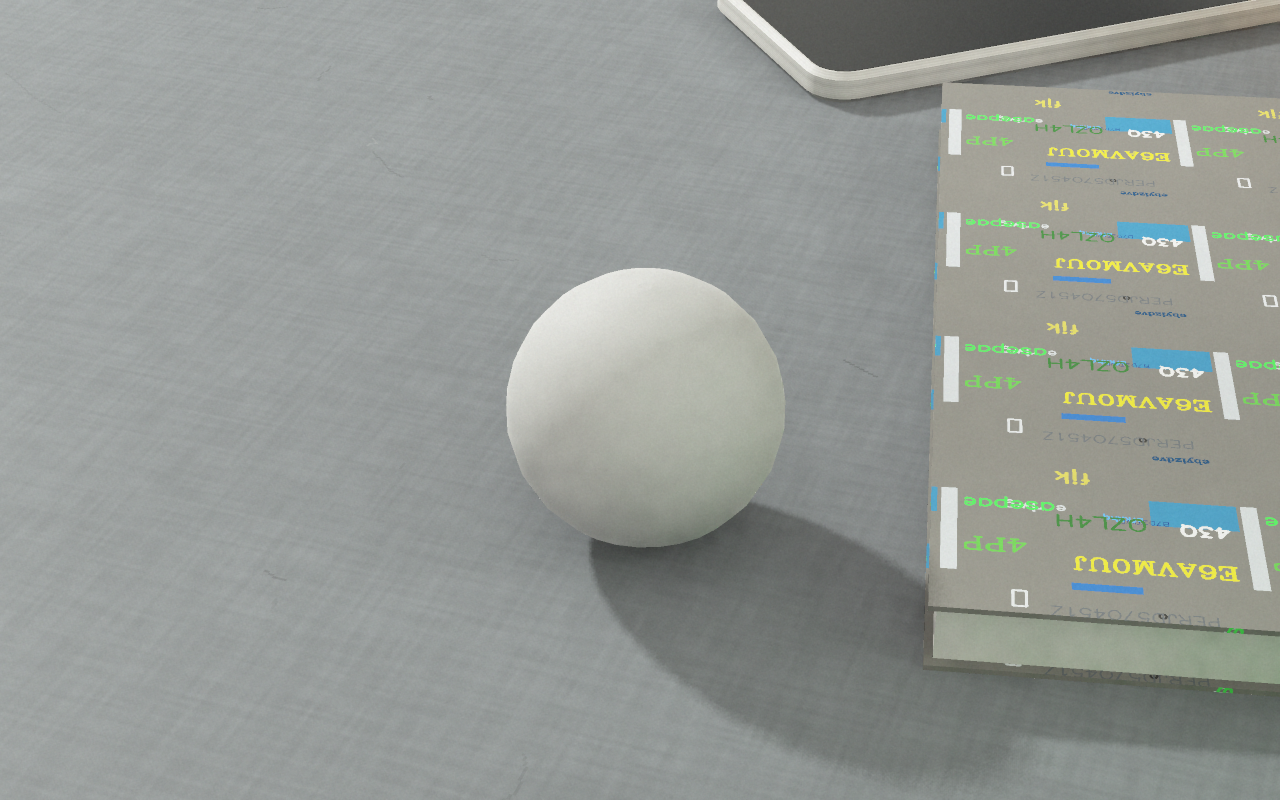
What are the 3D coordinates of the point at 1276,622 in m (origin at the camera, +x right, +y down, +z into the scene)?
(0.101, 0.035, 0.351)

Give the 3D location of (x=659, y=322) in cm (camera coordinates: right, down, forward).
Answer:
(0.3, -1.3, 36.4)

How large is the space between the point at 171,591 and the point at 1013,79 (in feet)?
0.89

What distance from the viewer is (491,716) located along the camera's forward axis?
0.35 metres

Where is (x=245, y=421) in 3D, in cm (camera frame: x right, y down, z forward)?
(-7.6, 0.4, 42.5)

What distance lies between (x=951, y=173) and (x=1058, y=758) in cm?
17.3

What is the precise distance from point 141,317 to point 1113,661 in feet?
0.70

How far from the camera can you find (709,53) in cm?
56.7

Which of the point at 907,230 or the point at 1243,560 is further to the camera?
the point at 907,230

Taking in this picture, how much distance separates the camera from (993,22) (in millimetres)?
563

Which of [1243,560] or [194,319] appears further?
[194,319]

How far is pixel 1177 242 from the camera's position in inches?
17.91

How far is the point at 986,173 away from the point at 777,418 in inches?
5.11

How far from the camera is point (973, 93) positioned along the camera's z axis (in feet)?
1.69

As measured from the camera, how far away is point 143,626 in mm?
373

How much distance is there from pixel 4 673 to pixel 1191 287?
0.24m

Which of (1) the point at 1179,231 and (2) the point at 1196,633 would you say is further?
(1) the point at 1179,231

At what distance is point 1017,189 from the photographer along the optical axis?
18.70 inches

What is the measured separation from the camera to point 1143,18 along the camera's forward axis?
564mm

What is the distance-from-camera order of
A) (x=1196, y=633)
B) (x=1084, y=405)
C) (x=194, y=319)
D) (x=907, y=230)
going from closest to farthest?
1. (x=1196, y=633)
2. (x=1084, y=405)
3. (x=194, y=319)
4. (x=907, y=230)

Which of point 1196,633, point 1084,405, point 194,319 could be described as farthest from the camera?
point 194,319

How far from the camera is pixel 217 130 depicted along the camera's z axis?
0.53m

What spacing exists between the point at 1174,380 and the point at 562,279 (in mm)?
132
